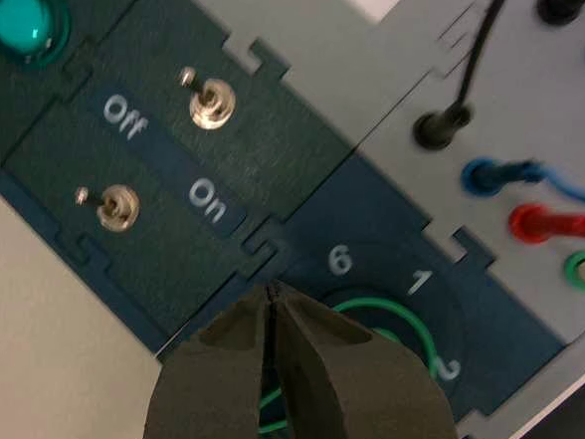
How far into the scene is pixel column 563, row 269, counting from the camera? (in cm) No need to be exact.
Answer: Close to 15 cm.
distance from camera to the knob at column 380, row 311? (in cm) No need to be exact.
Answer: The camera is 15 cm from the knob at column 380, row 311.
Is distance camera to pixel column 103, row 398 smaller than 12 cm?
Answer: no
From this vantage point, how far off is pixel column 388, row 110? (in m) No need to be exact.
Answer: It's roughly 0.16 m from the lens.
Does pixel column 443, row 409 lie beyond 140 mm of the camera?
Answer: no
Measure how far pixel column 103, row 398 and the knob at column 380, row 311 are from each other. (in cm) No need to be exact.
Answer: It's about 19 cm.
